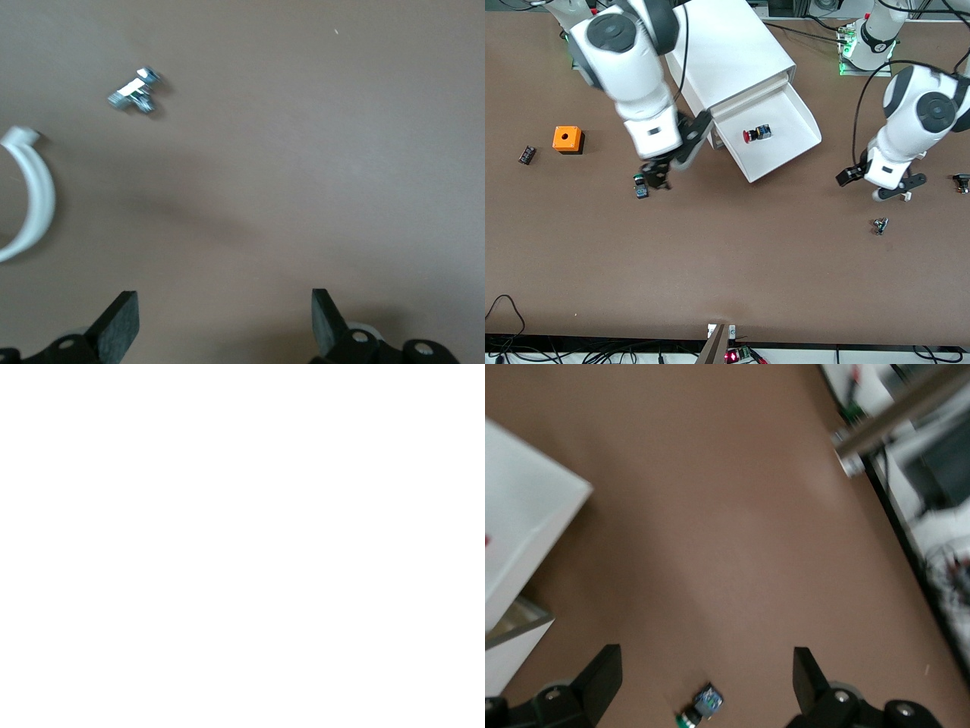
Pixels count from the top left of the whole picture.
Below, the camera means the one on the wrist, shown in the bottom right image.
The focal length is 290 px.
Q1. In camera terms, does the TCP go up or down to point at the green-capped button seen at (701, 707)?
A1. down

Q2. Along the gripper's pointing direction, how far is the fingertip plane from the green-capped button seen at (701, 707)?
A2. ~27.8 centimeters

Q3. In this picture, the green-capped button seen at (701, 707) is left of the gripper or right?
A3. left

